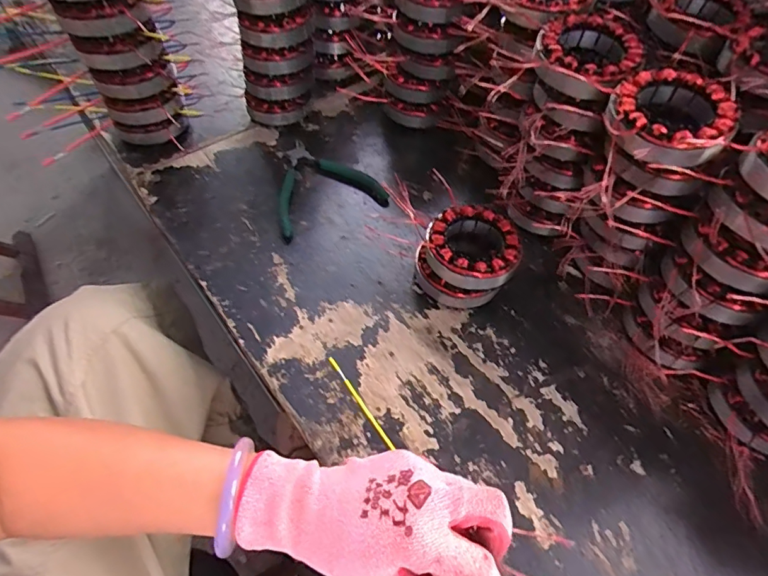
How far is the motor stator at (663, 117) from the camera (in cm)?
35.4
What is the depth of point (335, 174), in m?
0.55
